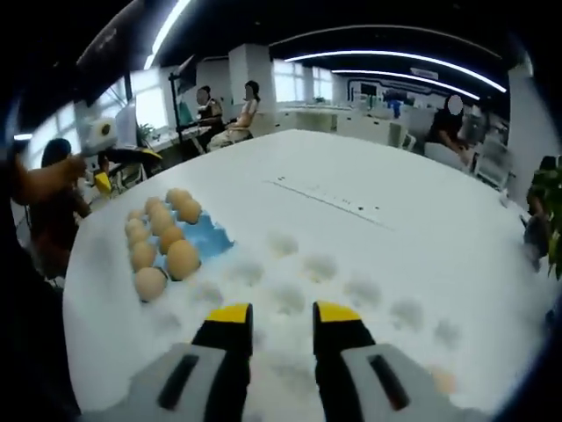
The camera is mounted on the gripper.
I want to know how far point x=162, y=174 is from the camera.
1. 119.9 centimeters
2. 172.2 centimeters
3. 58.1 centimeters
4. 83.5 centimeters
3.
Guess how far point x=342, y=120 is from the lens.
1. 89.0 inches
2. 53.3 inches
1.
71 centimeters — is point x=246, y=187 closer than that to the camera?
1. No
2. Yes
2.
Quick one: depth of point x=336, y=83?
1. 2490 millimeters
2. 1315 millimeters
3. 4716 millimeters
3.
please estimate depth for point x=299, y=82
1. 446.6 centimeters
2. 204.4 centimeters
1.
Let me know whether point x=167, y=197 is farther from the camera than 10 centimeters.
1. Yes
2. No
1.
